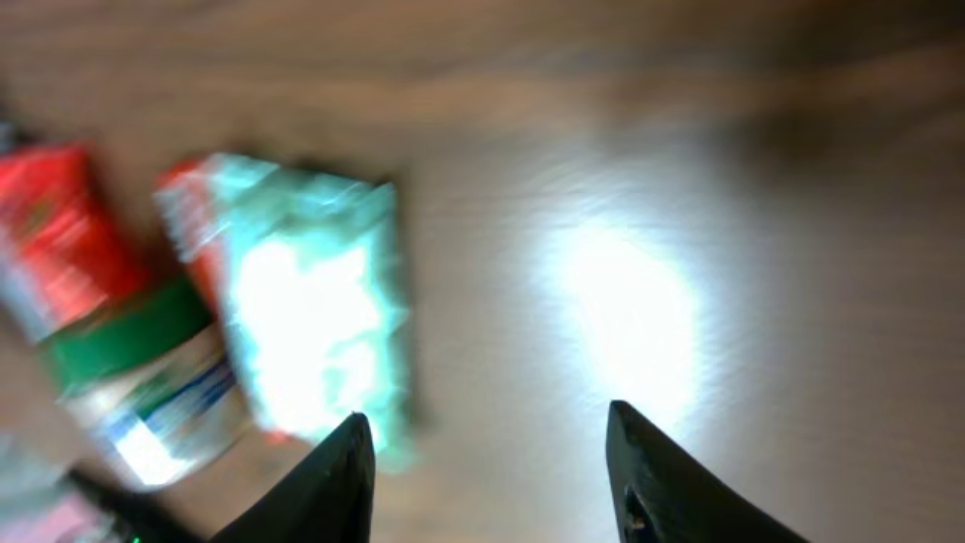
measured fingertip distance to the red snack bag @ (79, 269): 26.4 centimetres
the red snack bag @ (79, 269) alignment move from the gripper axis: left: 21.0 centimetres, down: 3.4 centimetres
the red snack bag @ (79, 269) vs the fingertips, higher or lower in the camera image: higher
